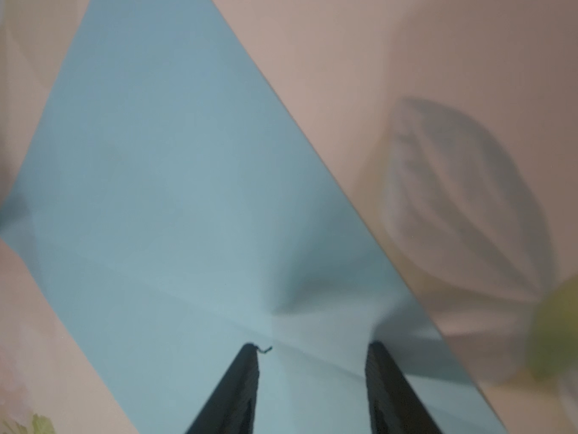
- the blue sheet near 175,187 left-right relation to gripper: left
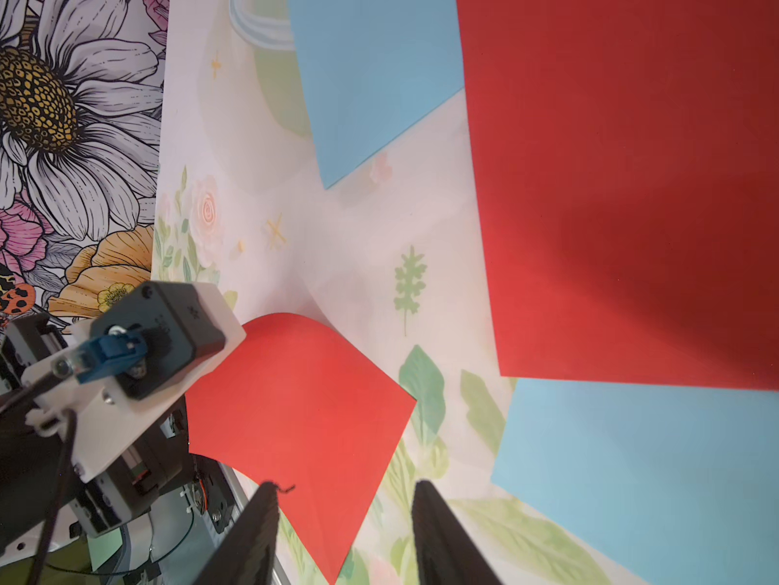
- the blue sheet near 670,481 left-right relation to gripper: right
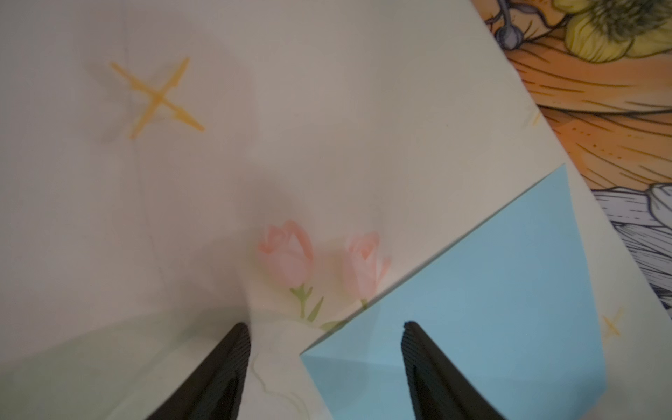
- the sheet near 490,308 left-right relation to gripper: right
